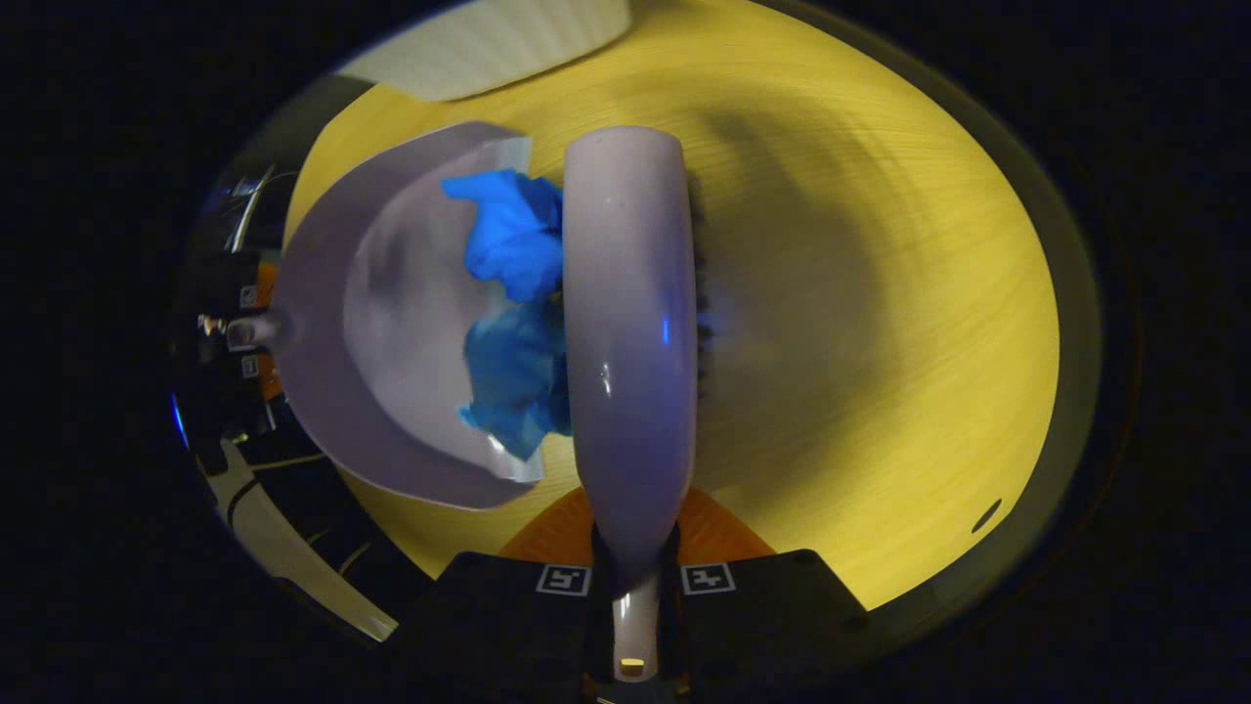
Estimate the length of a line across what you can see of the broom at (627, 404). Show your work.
Actual size ≈ 3.6 cm
Edge pixels: (571, 407), (696, 401)
Size in pixels = √((696 − 571)² + (407 − 401)²) = 125 px
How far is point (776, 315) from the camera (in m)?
0.113
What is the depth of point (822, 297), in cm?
10.8
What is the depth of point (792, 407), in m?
0.121
